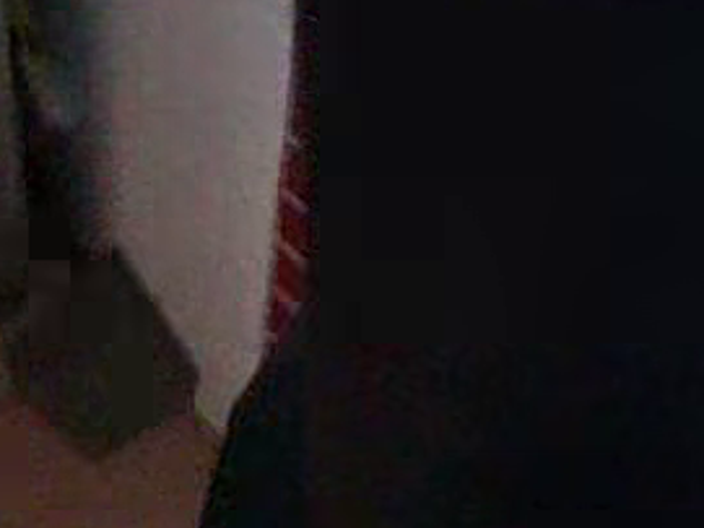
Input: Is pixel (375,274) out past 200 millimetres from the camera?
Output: nope
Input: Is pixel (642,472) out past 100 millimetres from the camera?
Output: nope
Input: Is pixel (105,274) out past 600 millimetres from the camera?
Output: yep
